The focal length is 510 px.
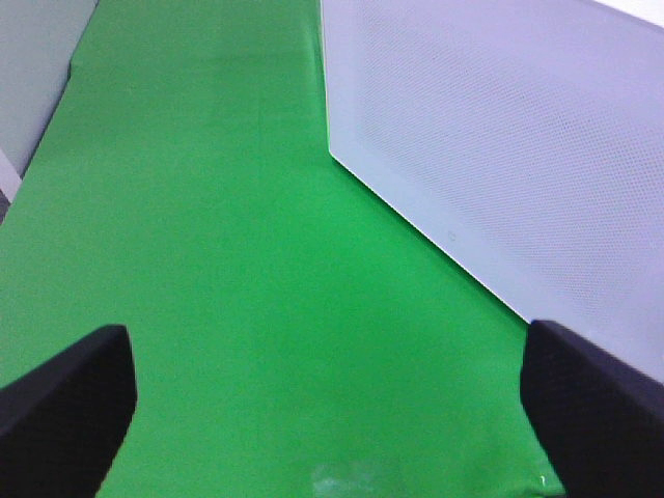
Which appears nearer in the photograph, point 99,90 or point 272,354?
point 272,354

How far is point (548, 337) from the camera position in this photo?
10.9cm

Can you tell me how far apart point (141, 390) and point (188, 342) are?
0.162ft

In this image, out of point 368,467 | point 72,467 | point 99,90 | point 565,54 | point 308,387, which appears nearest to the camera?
point 72,467

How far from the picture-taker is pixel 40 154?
60.4cm

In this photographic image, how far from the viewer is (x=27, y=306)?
0.46 m

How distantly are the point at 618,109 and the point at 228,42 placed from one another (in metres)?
0.61

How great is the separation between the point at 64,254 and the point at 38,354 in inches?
4.25

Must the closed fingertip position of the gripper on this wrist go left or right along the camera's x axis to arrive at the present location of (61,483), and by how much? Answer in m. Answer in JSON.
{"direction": "left", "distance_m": 0.047}

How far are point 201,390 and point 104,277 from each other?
6.17 inches

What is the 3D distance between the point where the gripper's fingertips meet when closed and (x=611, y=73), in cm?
22.9

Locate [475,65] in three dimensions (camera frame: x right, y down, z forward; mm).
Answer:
(95, -105, 335)

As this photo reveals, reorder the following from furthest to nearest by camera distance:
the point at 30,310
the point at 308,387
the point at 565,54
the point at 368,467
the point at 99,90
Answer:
the point at 99,90
the point at 30,310
the point at 308,387
the point at 368,467
the point at 565,54

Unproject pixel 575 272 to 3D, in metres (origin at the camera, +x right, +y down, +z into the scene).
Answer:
(0.163, 0.031, 0.344)

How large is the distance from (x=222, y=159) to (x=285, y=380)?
283 mm

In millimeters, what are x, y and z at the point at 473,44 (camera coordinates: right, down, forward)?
(92, -116, 329)

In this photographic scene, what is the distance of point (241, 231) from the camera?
0.51 m

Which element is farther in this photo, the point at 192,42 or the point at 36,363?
the point at 192,42

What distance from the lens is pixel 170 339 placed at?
42.8 centimetres

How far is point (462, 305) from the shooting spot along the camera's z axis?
43.7 cm

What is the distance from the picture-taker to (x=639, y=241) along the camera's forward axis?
29.2cm

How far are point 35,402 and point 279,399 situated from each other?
32.1cm

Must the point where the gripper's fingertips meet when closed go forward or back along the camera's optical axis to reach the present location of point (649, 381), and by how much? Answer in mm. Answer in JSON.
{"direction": "back", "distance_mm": 30}

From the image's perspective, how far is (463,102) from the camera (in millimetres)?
359

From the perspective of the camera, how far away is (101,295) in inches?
18.22

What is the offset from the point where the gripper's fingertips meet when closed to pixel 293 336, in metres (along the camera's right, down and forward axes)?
(-0.031, 0.060, 0.303)

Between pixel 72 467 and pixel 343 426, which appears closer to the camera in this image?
pixel 72 467
